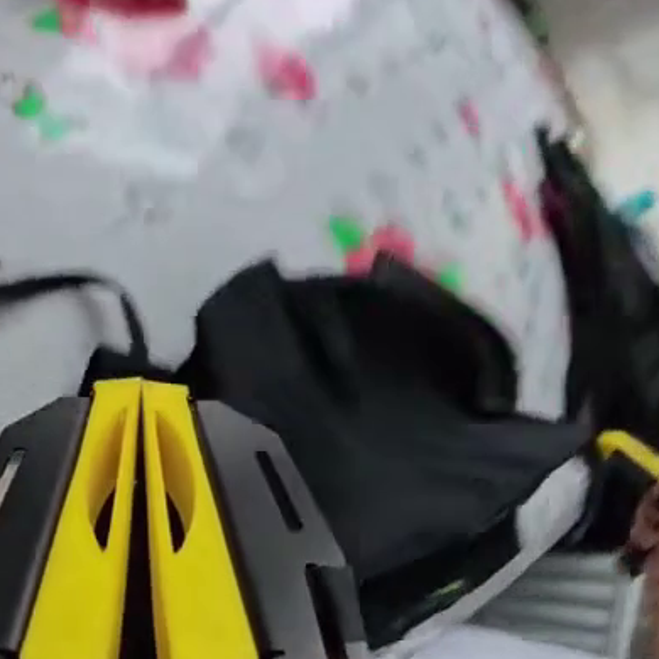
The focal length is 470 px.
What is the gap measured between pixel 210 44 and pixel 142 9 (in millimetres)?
67

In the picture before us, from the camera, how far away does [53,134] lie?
0.250 m

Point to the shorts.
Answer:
(381, 421)

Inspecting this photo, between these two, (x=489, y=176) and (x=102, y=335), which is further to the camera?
(x=489, y=176)

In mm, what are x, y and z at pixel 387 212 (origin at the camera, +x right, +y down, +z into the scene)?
(65, -123, 511)

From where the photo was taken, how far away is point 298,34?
1.571ft

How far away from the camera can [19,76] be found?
0.239 m

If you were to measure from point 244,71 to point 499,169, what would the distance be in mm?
600

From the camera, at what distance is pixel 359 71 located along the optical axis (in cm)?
55.2

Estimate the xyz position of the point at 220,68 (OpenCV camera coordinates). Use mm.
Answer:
(-78, -228, 376)

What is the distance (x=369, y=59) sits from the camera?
581mm

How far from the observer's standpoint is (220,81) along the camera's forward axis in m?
0.372

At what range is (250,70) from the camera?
0.404 metres

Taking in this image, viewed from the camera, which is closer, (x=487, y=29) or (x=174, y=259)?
(x=174, y=259)

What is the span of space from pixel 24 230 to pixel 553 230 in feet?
3.553

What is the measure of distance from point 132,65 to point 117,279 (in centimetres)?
17.7

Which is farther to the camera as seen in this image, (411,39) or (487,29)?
(487,29)

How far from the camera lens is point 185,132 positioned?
330mm
